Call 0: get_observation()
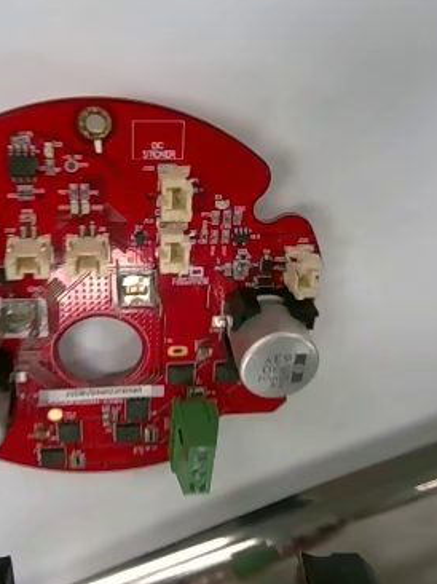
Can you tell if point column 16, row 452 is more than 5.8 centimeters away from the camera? Yes
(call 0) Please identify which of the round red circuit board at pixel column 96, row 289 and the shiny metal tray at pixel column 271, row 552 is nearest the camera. The round red circuit board
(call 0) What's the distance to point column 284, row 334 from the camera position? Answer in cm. 12.3 centimeters
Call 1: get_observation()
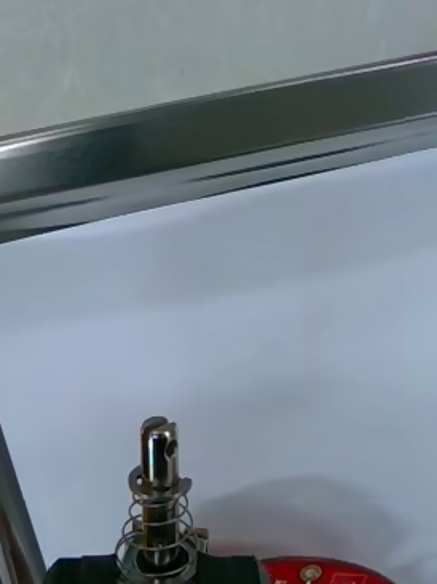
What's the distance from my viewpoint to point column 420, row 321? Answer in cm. 17.5 centimeters
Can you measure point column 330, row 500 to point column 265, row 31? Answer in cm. 12.8 centimeters
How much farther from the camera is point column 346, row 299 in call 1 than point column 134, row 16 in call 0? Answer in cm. 5.0 centimeters
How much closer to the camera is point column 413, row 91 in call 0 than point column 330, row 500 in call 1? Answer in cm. 4.9 centimeters
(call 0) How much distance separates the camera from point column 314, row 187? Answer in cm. 13.9 centimeters
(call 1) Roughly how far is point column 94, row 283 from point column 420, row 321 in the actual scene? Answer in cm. 8.8 centimeters
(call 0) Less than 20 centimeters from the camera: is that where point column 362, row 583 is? Yes
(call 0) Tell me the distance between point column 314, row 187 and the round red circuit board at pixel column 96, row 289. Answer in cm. 5.2 centimeters
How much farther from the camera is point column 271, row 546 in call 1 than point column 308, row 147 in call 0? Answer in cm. 4.9 centimeters
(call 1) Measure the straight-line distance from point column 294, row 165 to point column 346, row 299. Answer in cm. 3.9 centimeters
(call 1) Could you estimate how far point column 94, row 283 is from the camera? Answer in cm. 15.2 centimeters
